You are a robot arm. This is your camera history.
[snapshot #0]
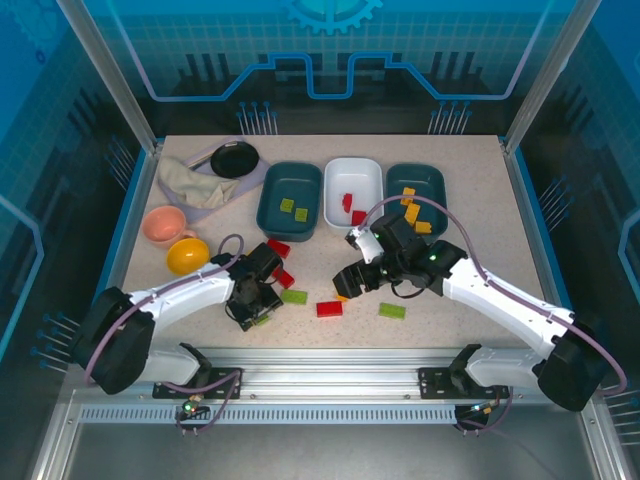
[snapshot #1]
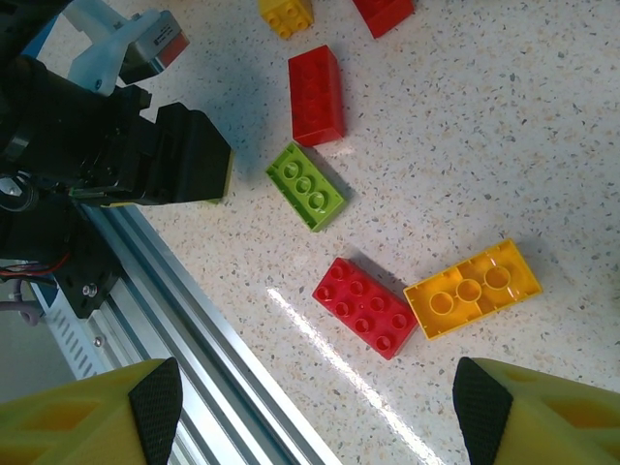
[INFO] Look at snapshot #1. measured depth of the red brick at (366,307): 0.231 m
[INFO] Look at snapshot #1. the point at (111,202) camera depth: 0.228 m
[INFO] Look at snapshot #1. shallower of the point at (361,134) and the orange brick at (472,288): the orange brick at (472,288)
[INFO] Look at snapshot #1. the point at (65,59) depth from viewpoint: 0.466 m
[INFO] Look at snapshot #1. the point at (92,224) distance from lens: 0.391 m
